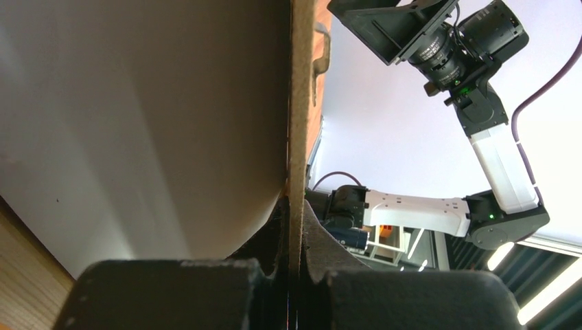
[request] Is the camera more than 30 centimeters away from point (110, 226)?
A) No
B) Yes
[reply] A
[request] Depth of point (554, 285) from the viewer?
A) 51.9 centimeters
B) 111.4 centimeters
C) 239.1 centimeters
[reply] C
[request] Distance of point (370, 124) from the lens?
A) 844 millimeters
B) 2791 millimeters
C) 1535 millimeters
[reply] A
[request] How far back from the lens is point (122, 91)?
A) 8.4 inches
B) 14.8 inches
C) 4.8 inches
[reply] C
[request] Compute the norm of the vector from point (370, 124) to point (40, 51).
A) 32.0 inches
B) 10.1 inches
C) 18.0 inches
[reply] A
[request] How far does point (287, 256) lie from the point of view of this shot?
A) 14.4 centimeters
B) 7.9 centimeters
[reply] B
